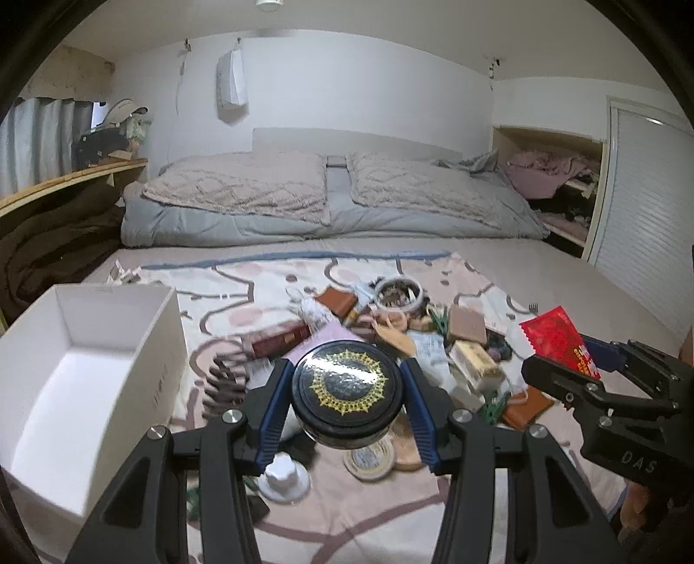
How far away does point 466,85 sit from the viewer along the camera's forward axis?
41.76 inches

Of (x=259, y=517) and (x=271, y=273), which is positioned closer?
(x=259, y=517)

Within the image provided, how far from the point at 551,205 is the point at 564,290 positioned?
0.757m

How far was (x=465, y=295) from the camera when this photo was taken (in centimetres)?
56.5

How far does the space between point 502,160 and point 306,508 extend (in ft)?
5.944

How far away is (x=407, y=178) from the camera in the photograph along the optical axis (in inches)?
39.33

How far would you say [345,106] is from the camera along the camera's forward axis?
1.052 metres

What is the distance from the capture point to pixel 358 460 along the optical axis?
0.226 metres

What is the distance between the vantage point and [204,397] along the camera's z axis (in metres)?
0.284

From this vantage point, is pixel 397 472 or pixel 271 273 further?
pixel 271 273

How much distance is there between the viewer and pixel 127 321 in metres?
0.306

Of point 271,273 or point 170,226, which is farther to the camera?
point 170,226

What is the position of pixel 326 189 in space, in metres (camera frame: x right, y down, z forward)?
(-0.069, -0.445, 1.026)

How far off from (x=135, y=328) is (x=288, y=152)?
39.28 inches

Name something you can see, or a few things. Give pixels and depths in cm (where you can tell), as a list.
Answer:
- patterned blanket (243, 286): 53.3 cm
- open white box (87, 347)
- round black tin (345, 382): 10.6 cm
- packet (554, 339): 12.9 cm
- green clothes peg (492, 410): 27.4 cm

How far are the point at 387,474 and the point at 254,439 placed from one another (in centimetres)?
21.4

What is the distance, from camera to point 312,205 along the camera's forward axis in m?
0.885

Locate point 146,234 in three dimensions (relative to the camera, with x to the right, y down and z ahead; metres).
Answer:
(-0.650, -0.214, 0.691)
